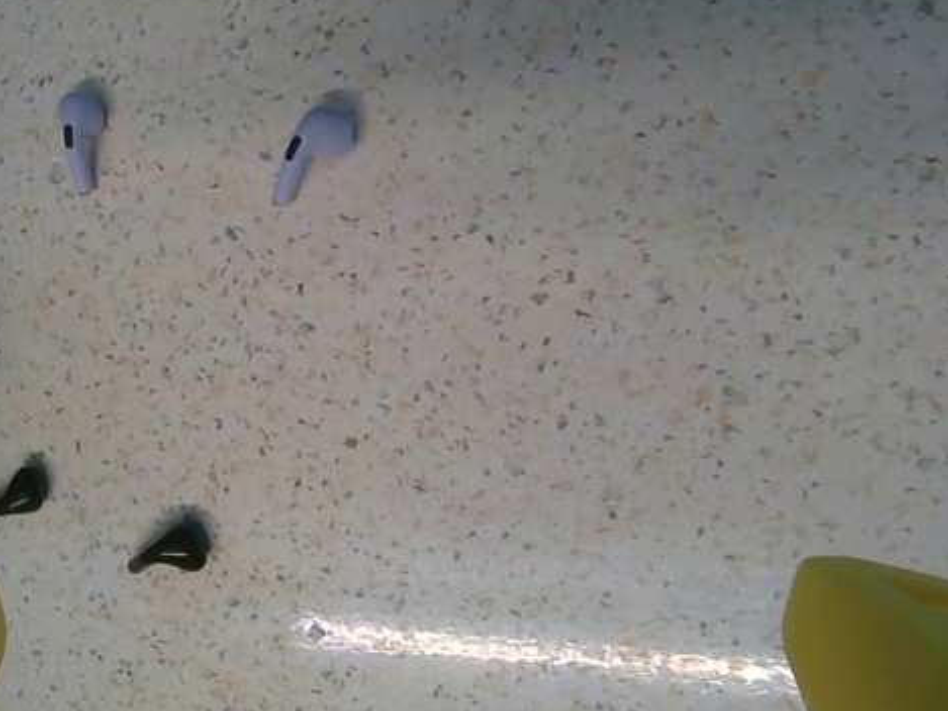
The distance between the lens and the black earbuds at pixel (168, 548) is 0.254 metres.
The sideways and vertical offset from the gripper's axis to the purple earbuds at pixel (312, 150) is 0.021 metres to the left and 0.012 metres up.
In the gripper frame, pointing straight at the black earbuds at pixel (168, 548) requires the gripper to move down.
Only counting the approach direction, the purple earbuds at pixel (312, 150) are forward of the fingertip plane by 0.153 metres.
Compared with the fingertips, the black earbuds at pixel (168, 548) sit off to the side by 0.070 metres to the left.
